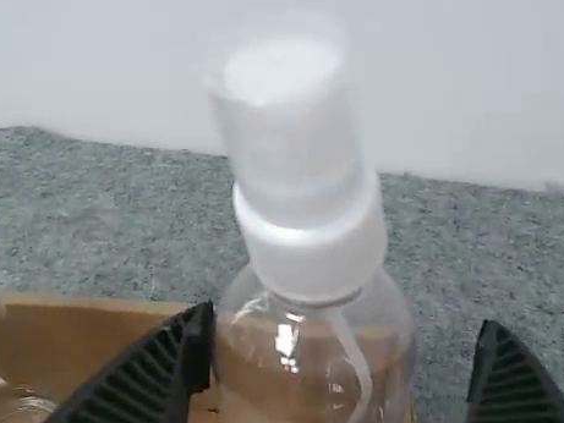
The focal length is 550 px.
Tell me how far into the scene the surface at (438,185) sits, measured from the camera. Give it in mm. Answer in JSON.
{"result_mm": 287}
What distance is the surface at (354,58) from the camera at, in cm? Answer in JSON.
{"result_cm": 26.1}
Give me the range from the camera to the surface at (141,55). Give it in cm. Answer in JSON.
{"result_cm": 29.6}
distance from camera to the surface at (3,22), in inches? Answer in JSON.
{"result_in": 12.1}
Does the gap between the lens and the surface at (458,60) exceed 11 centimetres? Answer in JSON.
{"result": true}
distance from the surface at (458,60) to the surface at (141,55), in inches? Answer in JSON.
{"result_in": 6.4}
